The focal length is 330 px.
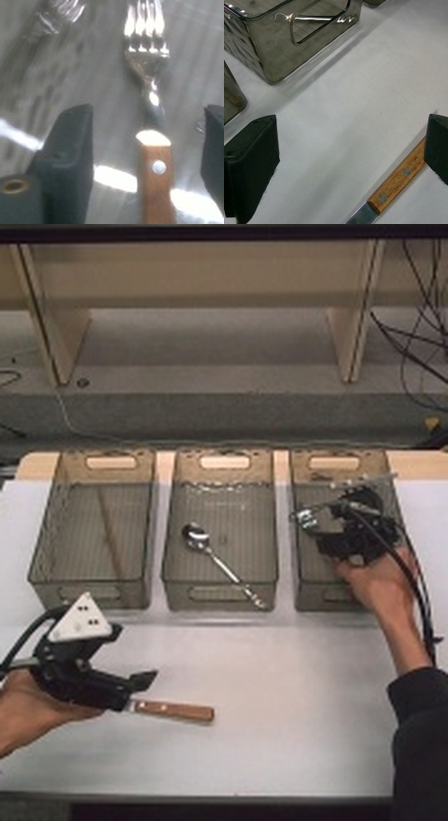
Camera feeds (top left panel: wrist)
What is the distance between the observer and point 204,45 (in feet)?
0.66

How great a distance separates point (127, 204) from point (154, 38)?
10.0 centimetres

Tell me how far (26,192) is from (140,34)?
0.15 metres

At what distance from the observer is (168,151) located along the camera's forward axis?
6.68 inches

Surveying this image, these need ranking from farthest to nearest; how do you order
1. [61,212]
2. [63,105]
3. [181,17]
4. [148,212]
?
[181,17]
[63,105]
[148,212]
[61,212]

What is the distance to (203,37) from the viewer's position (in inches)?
7.97

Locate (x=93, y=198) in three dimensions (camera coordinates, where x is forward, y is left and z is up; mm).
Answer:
(164, 9, -43)

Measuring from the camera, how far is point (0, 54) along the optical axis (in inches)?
7.72

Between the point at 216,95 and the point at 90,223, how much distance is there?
0.322 feet

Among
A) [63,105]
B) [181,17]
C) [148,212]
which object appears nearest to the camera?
[148,212]

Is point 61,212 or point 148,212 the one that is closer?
point 61,212

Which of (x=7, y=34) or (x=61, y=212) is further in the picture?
(x=7, y=34)

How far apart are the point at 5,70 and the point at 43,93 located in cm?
2.7

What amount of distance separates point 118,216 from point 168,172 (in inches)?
1.29

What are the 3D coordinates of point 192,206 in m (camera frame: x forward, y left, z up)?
(0.163, -0.040, -0.047)

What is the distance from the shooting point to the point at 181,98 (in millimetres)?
186

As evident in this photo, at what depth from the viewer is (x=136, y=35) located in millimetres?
202

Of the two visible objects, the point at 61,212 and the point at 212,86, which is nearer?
the point at 61,212

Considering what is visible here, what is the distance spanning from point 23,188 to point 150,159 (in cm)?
10.7

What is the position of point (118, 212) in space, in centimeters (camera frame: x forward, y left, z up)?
(16.2, -0.3, -4.9)

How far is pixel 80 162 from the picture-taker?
76mm

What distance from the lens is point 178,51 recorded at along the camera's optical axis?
0.20 meters

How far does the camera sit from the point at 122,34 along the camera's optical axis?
202 mm
